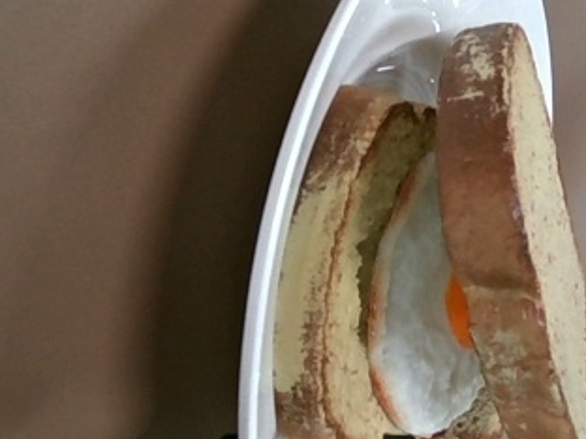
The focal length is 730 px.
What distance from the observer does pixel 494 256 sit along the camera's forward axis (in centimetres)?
16.0

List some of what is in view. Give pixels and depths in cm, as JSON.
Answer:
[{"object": "fried egg", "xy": [416, 306], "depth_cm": 20.3}]

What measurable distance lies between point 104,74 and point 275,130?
57 mm

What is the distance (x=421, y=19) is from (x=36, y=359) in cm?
13.9

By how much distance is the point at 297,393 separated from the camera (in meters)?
0.174

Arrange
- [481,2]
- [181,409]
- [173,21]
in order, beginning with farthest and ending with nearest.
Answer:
1. [481,2]
2. [181,409]
3. [173,21]

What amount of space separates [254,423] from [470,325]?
0.202 feet

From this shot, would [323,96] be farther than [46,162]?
Yes

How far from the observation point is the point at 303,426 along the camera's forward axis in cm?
17.8

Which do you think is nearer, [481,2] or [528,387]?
[528,387]

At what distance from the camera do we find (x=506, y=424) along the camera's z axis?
18.8 cm

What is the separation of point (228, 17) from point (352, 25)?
2.9 centimetres

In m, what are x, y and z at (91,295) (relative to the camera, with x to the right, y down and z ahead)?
(-0.037, 0.014, 0.141)

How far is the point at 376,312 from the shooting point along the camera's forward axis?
192 millimetres

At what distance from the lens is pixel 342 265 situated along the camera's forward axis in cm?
17.6

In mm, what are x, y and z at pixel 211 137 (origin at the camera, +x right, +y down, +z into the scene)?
(-18, -18, 163)

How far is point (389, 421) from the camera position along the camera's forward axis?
0.207m

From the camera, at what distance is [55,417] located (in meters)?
0.138
